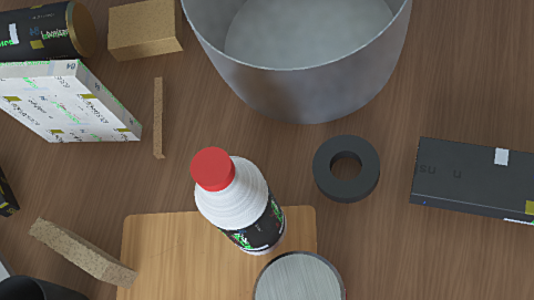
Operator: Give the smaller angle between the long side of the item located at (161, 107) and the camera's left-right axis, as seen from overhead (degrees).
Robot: Approx. 87 degrees
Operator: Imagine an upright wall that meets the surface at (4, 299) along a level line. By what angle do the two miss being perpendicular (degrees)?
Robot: Approx. 89 degrees
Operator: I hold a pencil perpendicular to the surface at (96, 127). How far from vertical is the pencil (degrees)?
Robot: Approx. 90 degrees
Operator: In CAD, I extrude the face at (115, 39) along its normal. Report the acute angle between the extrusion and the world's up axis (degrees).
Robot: Approx. 0 degrees
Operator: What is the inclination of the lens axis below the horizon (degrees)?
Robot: Approx. 66 degrees
